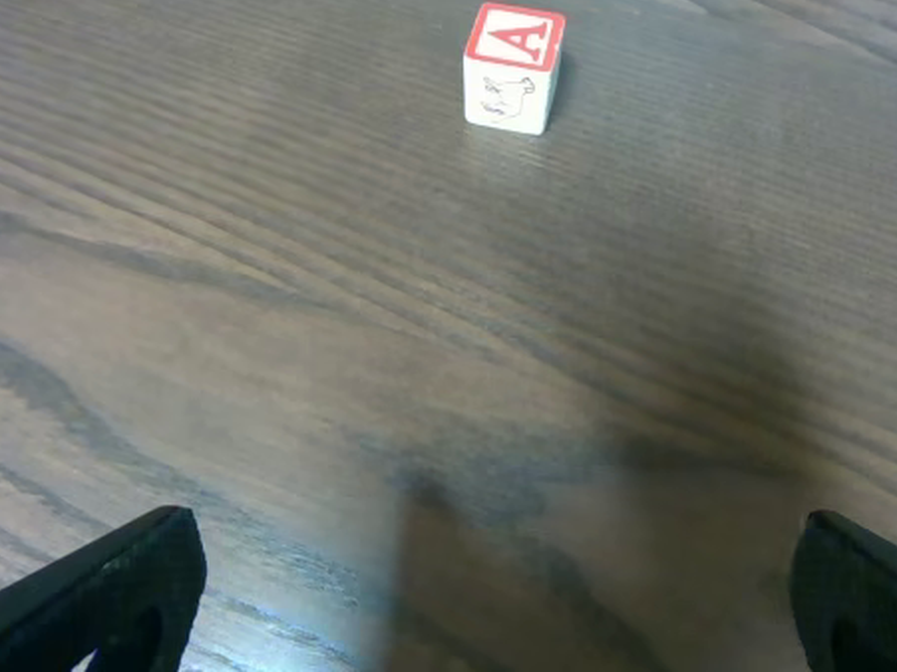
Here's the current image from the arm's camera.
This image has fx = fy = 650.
Query: To line the hand up with the red-outlined block, how far left or right, and how far up or down (millimeters)? Answer in a sentence.
Result: Depth aside, aligning with the red-outlined block needs a move of 9 millimetres to the right and 61 millimetres up.
Query: Approach-axis distance from fingertips to the red-outlined block, please. (Unit: millimeters) Answer in a sentence.
Result: Depth-wise, along the approach, the red-outlined block lies in front of the fingers by 169 millimetres.
